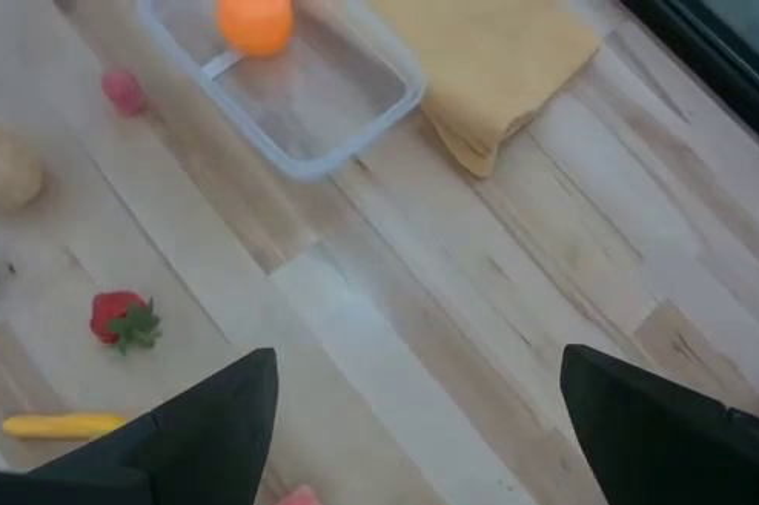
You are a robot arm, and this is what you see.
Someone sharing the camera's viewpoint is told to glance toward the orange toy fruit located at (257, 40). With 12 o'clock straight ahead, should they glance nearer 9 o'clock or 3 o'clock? 9 o'clock
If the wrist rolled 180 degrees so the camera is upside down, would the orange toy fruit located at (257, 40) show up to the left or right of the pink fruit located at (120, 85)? left
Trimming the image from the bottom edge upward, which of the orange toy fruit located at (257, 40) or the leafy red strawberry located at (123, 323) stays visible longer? the orange toy fruit
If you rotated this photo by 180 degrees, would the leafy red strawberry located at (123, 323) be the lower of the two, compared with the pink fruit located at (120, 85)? no
